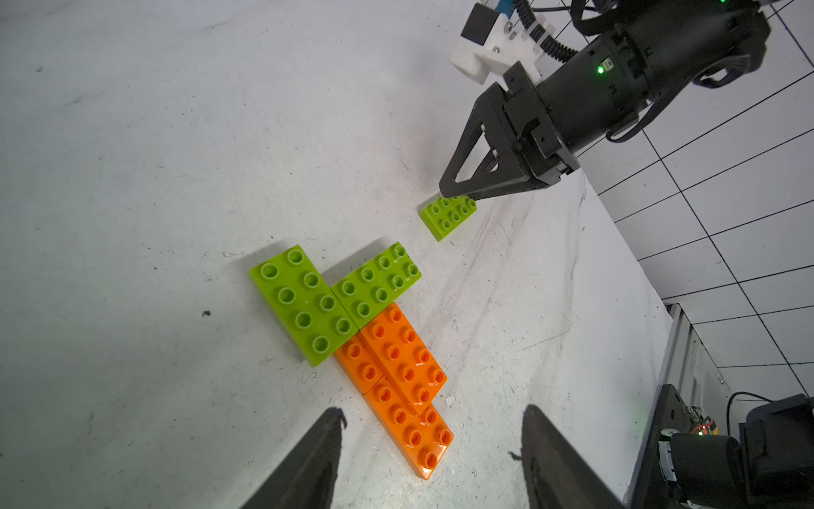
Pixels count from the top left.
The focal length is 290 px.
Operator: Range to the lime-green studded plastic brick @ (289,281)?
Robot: around 166 mm
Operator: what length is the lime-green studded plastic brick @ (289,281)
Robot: around 62 mm
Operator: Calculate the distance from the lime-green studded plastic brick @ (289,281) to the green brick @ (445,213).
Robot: around 156 mm
